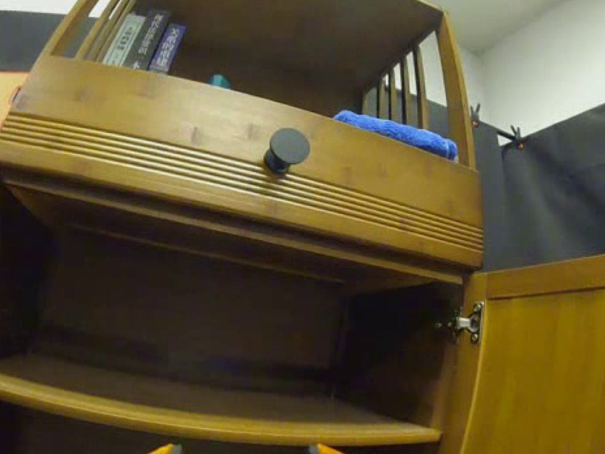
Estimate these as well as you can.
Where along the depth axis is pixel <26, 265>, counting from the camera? 491 millimeters
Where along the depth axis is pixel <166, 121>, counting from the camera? 398 millimeters
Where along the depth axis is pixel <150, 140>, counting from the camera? 385 millimeters
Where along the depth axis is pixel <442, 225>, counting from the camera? 483 millimeters
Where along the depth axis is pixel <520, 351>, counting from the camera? 380 millimeters
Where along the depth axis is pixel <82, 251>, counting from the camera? 643 millimeters
